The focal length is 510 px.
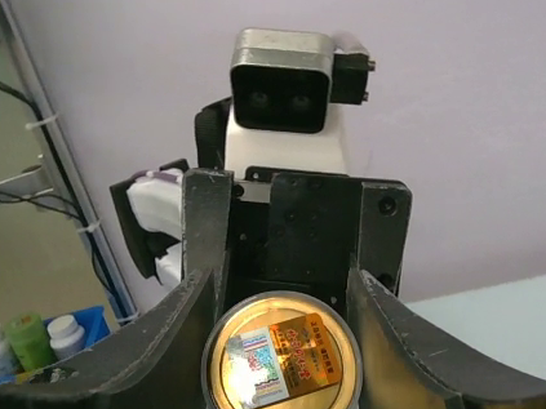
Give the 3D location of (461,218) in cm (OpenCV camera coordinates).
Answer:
(28.8, 2.2, 76.2)

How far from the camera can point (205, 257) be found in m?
0.218

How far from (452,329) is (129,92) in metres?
0.539

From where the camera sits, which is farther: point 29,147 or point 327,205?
point 29,147

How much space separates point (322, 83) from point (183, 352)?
0.152 m

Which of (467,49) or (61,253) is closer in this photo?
(467,49)

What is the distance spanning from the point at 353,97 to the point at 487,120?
1.772ft

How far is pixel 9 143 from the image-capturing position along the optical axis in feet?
2.210

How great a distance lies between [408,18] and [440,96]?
0.113 metres

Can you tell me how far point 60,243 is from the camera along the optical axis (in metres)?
0.749

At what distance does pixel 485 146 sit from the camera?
28.33 inches

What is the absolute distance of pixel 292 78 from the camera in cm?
22.1

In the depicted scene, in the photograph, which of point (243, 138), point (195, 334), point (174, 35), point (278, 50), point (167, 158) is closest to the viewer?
point (195, 334)

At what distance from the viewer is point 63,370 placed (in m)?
0.080

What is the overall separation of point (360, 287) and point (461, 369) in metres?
0.056

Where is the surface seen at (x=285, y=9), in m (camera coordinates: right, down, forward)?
(0.016, -0.243, 0.637)

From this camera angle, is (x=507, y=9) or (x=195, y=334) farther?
(x=507, y=9)

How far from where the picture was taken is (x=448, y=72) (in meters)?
0.677

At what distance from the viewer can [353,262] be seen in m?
0.225

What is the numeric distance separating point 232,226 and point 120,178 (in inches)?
20.21

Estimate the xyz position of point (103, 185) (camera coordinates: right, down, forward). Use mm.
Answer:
(-237, -27, 714)

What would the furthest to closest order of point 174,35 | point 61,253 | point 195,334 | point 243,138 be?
point 61,253
point 174,35
point 243,138
point 195,334

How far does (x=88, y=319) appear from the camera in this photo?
75.0 cm
